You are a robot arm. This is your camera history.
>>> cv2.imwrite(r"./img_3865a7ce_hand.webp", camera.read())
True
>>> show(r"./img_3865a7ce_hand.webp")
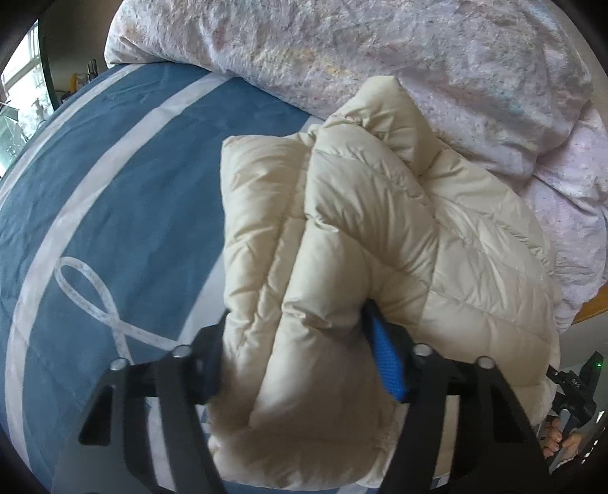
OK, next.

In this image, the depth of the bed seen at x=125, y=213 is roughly 4.7in.
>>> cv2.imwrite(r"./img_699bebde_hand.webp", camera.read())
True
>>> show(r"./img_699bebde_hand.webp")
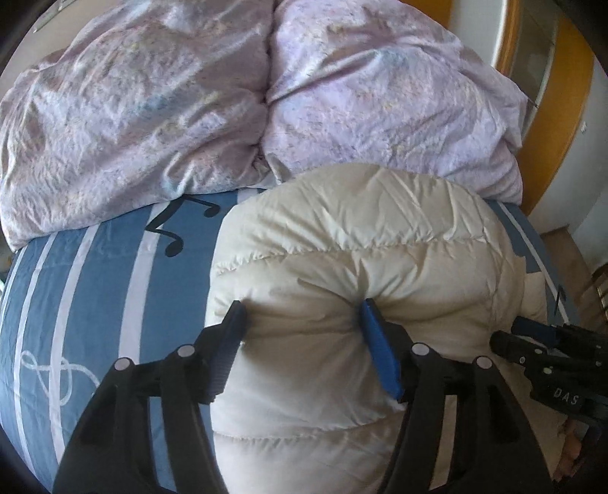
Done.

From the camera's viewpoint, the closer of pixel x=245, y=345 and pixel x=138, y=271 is pixel x=245, y=345.
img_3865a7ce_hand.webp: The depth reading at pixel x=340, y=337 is 3.5in.
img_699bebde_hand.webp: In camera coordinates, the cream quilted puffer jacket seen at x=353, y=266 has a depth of 4.6in.
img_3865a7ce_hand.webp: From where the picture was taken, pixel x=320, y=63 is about 6.7in away.
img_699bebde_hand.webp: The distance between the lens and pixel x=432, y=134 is 10.4in.
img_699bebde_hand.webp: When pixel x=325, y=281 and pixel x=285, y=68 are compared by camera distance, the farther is pixel x=285, y=68.
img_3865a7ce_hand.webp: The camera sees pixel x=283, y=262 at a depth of 3.7in.
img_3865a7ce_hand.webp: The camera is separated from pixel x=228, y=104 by 7.3in.
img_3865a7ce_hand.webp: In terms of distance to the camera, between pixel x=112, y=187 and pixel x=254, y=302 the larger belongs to pixel x=112, y=187.
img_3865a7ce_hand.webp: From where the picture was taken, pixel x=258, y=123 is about 7.3in away.
